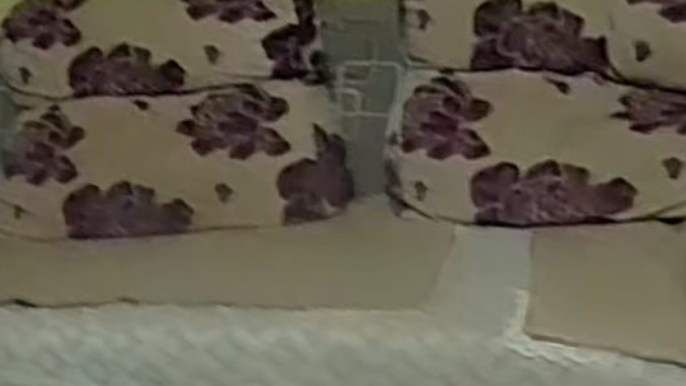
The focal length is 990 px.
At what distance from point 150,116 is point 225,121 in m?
0.138

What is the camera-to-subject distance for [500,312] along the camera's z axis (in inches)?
49.13

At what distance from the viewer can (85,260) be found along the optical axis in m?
1.677

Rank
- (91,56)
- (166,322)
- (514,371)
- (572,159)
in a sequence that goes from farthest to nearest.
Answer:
(91,56), (572,159), (166,322), (514,371)

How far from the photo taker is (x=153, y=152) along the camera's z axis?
1776 mm

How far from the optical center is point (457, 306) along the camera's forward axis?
1261 millimetres

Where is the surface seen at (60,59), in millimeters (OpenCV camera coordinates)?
(-540, -256, 1869)

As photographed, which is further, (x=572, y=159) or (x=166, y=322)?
(x=572, y=159)

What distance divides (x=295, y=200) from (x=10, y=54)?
2.120 ft

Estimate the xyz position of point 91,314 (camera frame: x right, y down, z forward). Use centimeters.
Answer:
(-34.0, 16.3, 132.5)

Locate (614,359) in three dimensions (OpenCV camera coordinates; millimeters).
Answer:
(324, 200, 1209)

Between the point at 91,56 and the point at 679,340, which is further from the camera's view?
the point at 91,56

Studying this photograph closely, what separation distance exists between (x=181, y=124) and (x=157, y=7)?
237mm

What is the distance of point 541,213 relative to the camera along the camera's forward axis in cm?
165.6

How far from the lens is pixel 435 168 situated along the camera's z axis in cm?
171.0

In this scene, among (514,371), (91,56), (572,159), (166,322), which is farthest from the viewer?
(91,56)

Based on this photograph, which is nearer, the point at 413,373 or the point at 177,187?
the point at 413,373

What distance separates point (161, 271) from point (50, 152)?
0.398 meters

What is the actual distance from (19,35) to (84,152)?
0.286 metres

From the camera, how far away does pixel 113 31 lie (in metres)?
1.861

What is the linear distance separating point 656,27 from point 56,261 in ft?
3.612

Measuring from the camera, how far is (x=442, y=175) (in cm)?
170.8

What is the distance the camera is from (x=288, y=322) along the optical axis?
1291 millimetres
